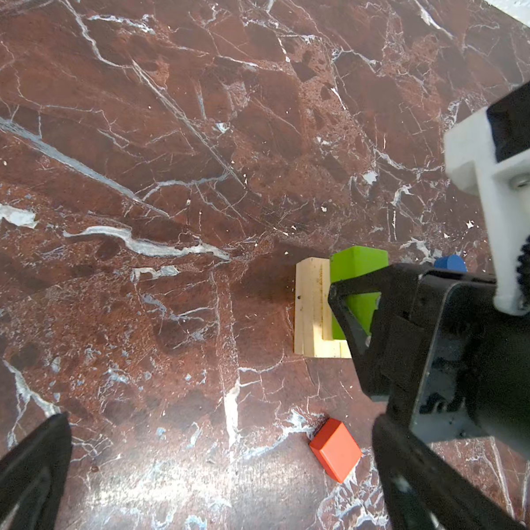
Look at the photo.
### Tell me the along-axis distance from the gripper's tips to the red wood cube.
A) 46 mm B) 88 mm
B

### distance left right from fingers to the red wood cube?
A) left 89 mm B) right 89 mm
B

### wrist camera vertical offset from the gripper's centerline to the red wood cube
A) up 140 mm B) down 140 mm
B

